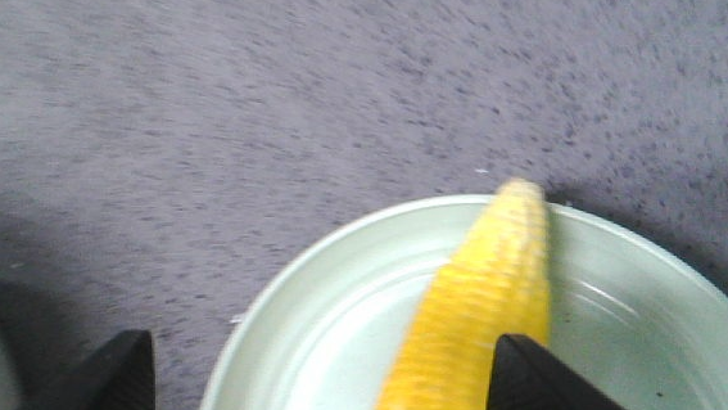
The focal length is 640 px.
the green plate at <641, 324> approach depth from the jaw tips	7.2cm
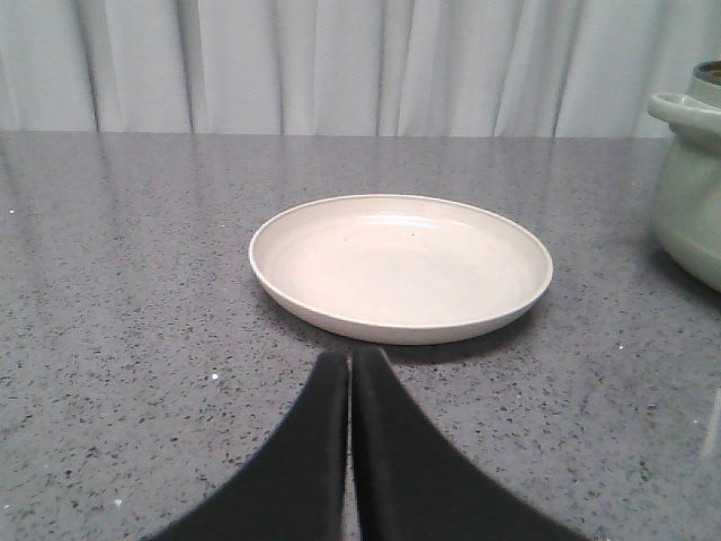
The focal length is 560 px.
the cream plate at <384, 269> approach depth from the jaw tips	25.3cm
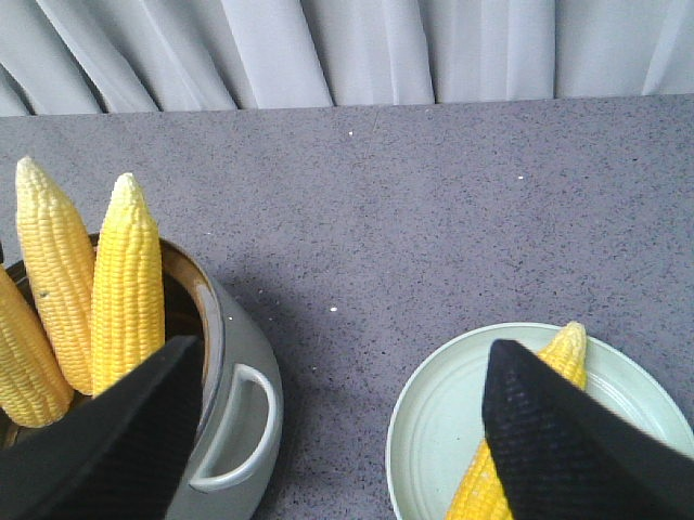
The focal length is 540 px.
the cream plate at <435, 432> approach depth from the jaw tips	21.4cm
